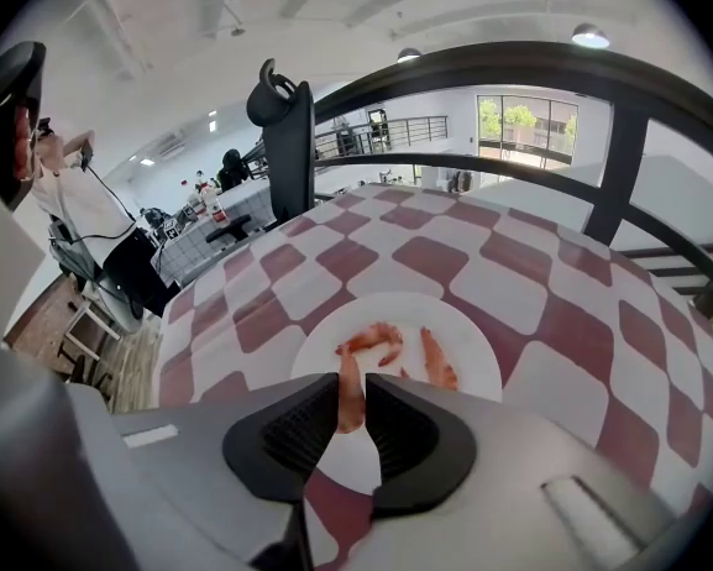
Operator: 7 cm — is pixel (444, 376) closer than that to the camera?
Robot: no
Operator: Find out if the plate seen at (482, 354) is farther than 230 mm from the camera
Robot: no
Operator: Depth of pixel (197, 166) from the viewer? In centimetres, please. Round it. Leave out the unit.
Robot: 349
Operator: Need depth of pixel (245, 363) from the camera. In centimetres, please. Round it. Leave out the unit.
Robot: 16
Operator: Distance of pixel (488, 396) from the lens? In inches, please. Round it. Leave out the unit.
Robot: 4
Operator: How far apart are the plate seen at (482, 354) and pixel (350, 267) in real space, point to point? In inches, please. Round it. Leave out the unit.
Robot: 7
